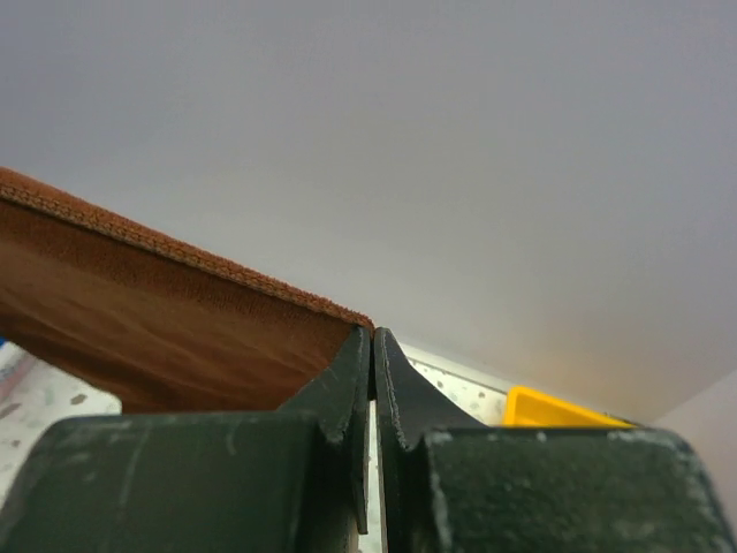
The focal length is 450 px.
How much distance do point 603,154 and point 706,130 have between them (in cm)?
8.4

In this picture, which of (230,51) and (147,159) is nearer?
(230,51)

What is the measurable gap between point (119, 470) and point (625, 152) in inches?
19.67

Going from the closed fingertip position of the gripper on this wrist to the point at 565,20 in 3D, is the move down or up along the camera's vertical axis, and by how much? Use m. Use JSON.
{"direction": "up", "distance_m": 0.239}

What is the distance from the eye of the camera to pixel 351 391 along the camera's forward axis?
9.2 centimetres

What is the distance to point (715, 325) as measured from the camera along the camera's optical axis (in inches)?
21.43

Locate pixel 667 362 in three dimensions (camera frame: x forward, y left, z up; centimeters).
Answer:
(61.2, -39.6, -10.8)

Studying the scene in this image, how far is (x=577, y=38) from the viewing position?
382mm

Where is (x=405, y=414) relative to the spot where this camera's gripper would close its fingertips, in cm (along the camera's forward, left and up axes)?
(-6.9, -0.6, -0.5)

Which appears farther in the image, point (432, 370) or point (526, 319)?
point (432, 370)

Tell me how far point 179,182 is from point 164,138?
0.071 metres

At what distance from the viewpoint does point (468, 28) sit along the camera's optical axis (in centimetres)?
40.3

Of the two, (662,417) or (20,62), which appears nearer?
(20,62)

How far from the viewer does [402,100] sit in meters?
0.467

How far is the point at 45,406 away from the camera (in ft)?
1.963

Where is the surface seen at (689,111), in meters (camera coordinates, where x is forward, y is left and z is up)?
(0.394, -0.274, 0.152)

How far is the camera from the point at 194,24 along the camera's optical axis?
47.9cm

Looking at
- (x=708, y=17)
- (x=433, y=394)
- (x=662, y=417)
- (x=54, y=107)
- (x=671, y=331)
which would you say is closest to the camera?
(x=433, y=394)

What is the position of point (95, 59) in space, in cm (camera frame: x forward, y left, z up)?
(54.9, 34.7, 27.5)

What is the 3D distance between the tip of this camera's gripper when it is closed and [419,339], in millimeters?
609

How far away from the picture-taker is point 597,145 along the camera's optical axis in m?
0.439

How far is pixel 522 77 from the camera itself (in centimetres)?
41.8

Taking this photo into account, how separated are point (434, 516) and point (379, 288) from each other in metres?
0.658

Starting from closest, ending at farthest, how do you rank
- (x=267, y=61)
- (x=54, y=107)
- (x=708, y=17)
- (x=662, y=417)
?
(x=708, y=17), (x=267, y=61), (x=54, y=107), (x=662, y=417)

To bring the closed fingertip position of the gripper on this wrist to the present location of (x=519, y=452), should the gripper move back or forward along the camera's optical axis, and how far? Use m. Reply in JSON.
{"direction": "back", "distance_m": 0.117}

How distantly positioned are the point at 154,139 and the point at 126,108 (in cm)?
4.9

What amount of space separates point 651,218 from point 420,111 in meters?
0.267
